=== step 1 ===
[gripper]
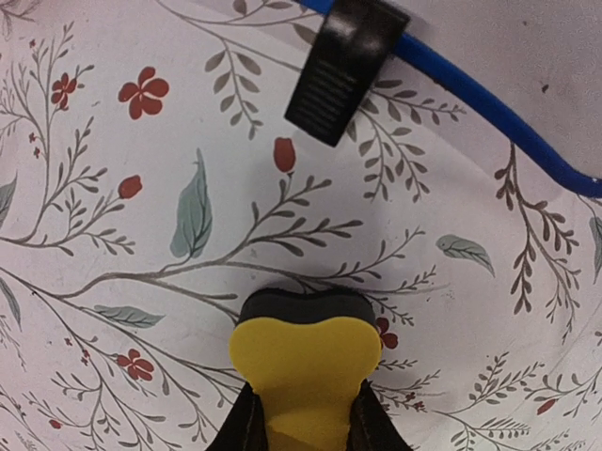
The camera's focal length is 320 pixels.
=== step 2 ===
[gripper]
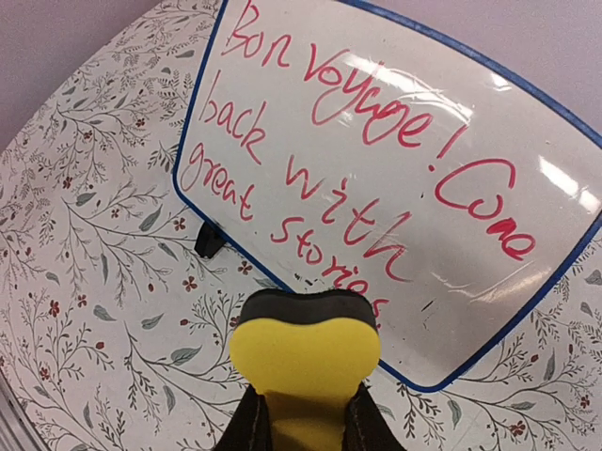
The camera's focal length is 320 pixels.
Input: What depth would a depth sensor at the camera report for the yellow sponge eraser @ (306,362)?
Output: approximately 7 cm
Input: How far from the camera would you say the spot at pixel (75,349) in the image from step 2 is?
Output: approximately 26 cm
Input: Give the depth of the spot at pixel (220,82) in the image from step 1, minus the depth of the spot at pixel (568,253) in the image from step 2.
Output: -5 cm
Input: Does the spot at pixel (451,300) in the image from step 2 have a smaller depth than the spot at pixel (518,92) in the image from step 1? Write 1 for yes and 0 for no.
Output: 0
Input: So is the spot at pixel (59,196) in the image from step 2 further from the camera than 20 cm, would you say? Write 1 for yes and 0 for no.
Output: 1
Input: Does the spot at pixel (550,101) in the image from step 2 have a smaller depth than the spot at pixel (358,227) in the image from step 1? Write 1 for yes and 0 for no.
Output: 0
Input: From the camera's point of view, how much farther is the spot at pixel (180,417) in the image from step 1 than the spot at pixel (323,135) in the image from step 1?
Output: approximately 4 cm
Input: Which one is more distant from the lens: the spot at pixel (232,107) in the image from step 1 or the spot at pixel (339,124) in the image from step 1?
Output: the spot at pixel (232,107) in the image from step 1
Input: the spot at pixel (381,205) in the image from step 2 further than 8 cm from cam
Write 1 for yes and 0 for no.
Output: 1
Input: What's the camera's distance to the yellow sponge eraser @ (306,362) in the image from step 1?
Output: approximately 7 cm
